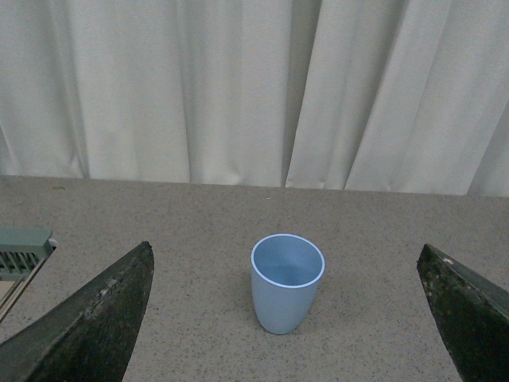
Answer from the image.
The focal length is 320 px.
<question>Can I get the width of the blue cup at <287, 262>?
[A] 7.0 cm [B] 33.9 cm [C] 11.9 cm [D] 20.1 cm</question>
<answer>A</answer>
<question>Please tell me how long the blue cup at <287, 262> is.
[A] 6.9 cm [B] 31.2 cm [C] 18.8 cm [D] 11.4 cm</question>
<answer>D</answer>
